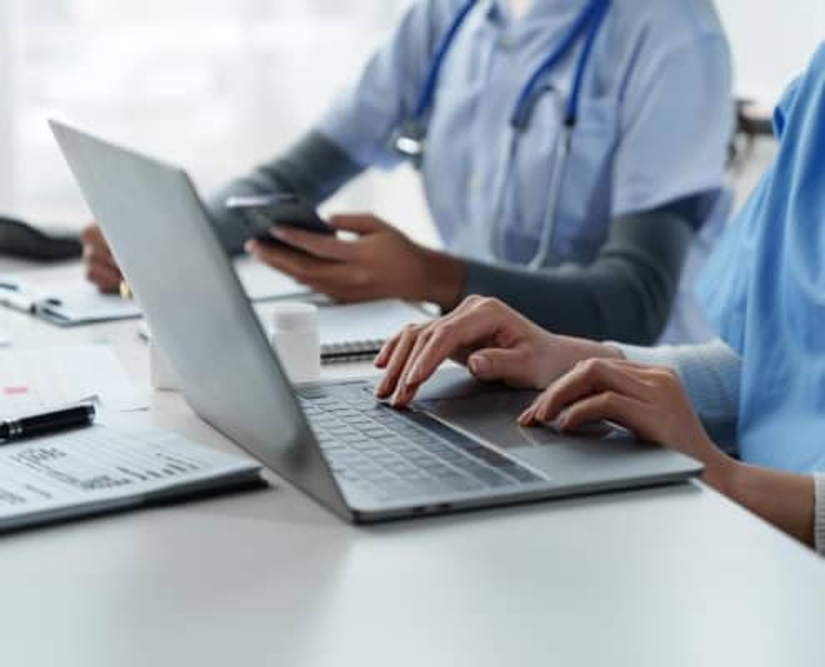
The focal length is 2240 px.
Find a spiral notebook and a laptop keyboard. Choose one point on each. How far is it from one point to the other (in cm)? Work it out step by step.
Spiral notebook: at (362, 327), depth ≈ 165.1 cm
Laptop keyboard: at (400, 449), depth ≈ 127.7 cm
Offset in the image plane ≈ 7.6 cm
Depth offset = 165.1 − 127.7 = 37.4 cm
Total distance = √(offset in the image plane² + depth offset²) = √(7.6² + 37.4²) = 38.2 cm
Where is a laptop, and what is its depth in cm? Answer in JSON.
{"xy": [330, 417], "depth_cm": 134.4}
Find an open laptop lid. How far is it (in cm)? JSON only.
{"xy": [197, 305], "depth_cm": 125.7}
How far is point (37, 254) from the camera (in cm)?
199.0
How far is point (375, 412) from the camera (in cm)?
135.5
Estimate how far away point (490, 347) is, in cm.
143.0
